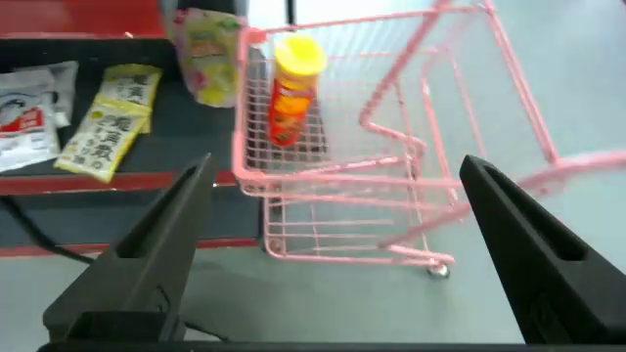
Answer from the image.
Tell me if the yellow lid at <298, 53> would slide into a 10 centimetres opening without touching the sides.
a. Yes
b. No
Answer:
a
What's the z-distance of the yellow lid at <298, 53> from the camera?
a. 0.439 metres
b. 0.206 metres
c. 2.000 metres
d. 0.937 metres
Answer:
a
